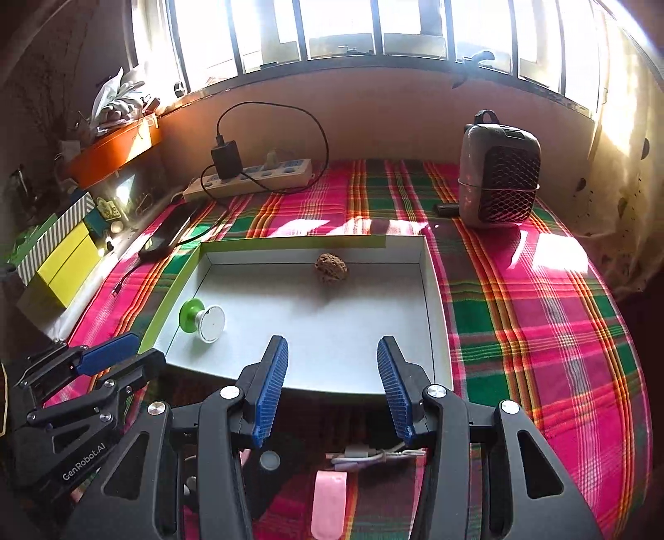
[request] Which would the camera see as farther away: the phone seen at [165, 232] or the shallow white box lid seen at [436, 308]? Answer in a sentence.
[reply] Of the phone seen at [165, 232] and the shallow white box lid seen at [436, 308], the camera is farther from the phone.
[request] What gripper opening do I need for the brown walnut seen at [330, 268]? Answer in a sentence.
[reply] The real width of the brown walnut seen at [330, 268] is roughly 2.4 centimeters.
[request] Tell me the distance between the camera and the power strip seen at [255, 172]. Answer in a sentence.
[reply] The power strip seen at [255, 172] lies at roughly 42.4 centimeters from the camera.
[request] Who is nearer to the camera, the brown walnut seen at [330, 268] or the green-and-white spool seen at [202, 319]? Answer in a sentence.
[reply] Of the brown walnut seen at [330, 268] and the green-and-white spool seen at [202, 319], nearest the camera position is the green-and-white spool.
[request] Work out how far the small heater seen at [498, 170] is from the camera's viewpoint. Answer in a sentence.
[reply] Measured from the camera, the small heater seen at [498, 170] is 21.7 centimeters away.
